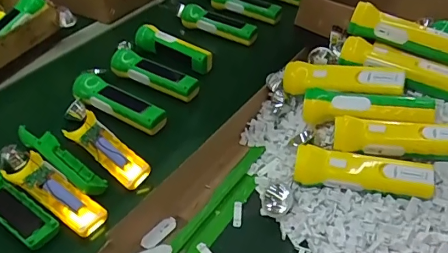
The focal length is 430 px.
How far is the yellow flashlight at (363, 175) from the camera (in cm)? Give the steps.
Edges: (294, 163), (435, 186)
True span ≈ 17.6 cm
Apparent span = sqrt((435 - 294)^2 + (186 - 163)^2) = 143 px
Depth = focal length * true span / apparent span = 430 * 17.6 / 143 = 52.9 cm
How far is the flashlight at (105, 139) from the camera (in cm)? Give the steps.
Edges: (66, 111), (142, 182)
True span ≈ 15.4 cm
Apparent span = sqrt((142 - 66)^2 + (182 - 111)^2) = 104 px
Depth = focal length * true span / apparent span = 430 * 15.4 / 104 = 63.7 cm
